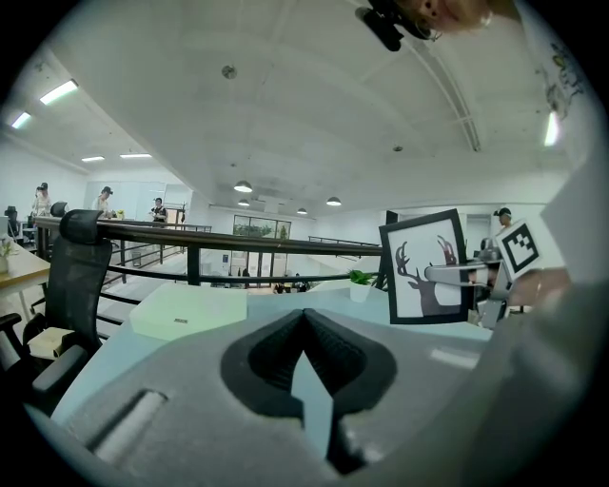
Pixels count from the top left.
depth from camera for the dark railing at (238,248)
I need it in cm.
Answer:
Roughly 67.0 cm.
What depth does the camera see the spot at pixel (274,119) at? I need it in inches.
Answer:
Roughly 97.9 in.
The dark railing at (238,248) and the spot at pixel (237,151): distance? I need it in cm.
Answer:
Roughly 400.4 cm.
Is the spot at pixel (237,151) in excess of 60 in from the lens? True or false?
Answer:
True.
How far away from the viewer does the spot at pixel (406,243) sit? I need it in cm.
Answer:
Roughly 24.7 cm.
